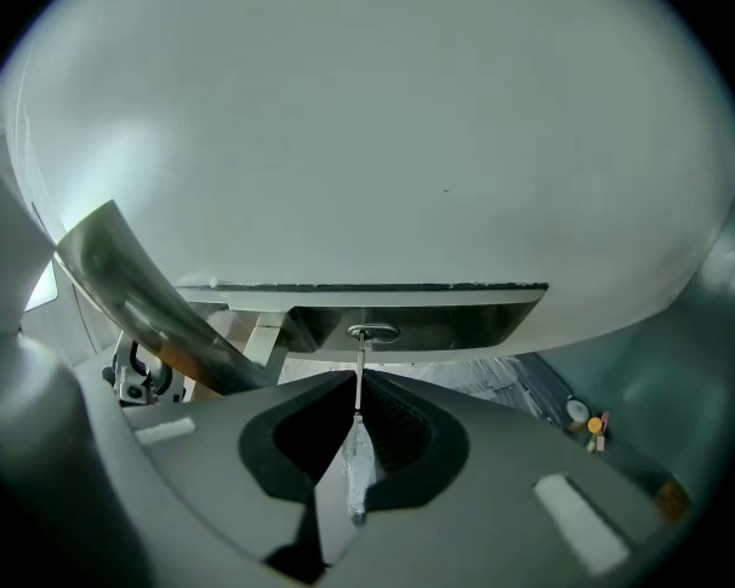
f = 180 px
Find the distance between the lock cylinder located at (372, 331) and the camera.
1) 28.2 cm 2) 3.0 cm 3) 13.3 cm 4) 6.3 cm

3

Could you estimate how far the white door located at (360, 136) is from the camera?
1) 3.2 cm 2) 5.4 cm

2

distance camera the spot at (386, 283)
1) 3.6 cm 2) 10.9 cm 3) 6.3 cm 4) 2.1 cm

2

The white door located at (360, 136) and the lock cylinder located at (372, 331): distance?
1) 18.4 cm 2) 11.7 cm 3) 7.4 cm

2

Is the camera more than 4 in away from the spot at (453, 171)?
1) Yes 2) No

2

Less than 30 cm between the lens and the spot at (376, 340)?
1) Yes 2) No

1

